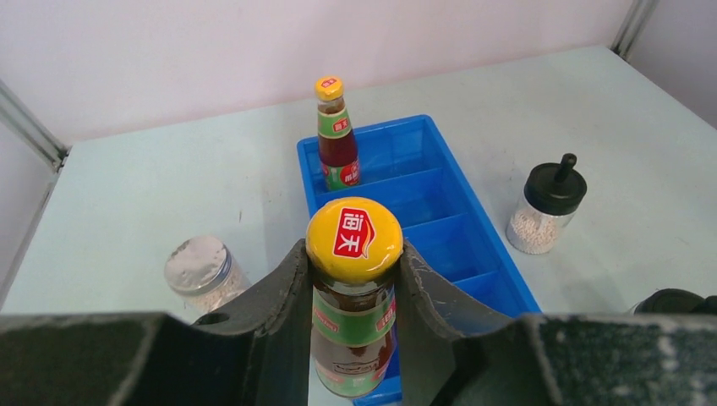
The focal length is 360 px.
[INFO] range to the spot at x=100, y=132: 69 cm
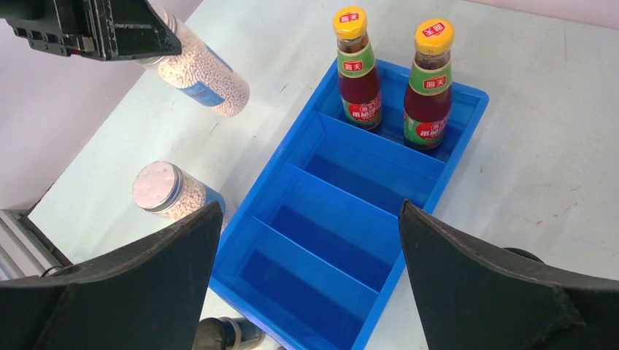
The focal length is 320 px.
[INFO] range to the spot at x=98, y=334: 6 cm
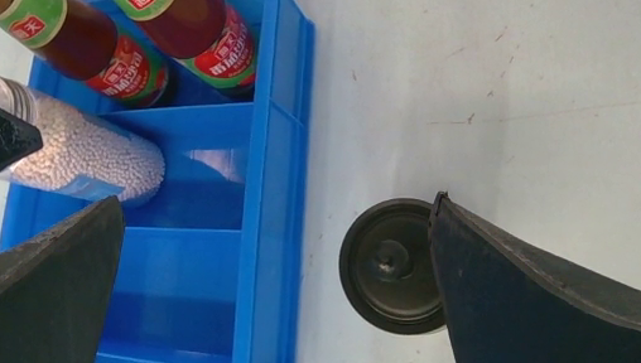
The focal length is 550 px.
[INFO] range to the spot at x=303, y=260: 38 cm
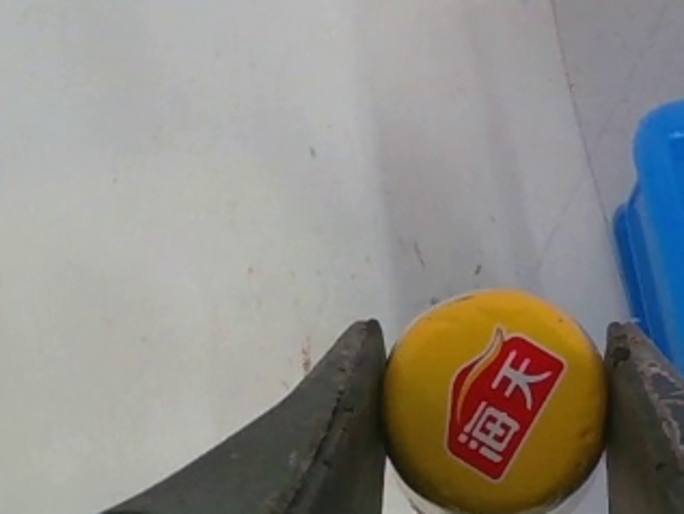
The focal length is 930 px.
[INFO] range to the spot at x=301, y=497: 8 cm
